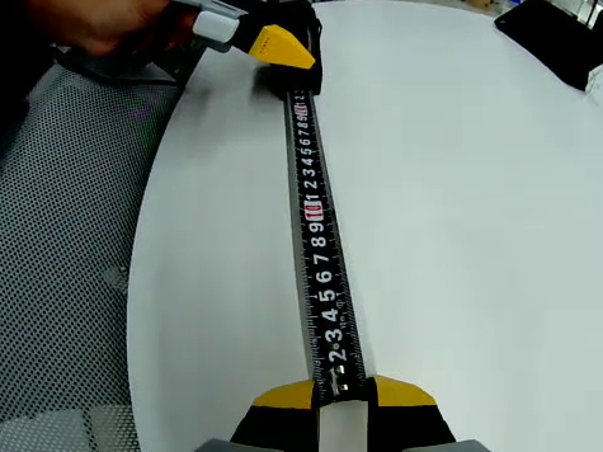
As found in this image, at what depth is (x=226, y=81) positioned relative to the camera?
0.878ft

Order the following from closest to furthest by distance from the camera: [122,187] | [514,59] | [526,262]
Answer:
[526,262] → [122,187] → [514,59]

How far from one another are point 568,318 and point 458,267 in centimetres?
9.6

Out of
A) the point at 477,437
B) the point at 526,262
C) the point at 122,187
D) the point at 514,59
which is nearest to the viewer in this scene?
the point at 477,437

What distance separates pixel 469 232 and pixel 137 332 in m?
0.229

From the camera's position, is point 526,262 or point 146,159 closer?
point 526,262

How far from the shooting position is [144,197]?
0.669ft

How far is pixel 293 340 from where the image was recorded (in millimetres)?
135

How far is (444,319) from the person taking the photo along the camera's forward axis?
0.125 meters

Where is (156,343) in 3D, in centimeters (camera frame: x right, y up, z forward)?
(-9.7, -7.2, 14.5)

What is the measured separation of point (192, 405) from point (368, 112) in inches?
9.70

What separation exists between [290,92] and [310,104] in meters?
0.028

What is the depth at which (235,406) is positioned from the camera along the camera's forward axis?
0.400ft

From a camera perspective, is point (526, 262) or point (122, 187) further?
point (122, 187)

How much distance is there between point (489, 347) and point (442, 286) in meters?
0.047

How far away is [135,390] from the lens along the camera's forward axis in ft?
0.432

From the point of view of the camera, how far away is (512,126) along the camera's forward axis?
181 millimetres

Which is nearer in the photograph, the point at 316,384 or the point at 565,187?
the point at 316,384

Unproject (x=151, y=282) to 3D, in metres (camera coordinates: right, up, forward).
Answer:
(-0.107, -0.037, 0.166)

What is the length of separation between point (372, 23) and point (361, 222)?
1.094 feet

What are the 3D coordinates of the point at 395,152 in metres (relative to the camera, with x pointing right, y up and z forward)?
(0.066, 0.054, 0.181)

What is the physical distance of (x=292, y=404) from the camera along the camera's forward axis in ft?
0.257

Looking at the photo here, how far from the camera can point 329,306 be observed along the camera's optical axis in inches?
4.68
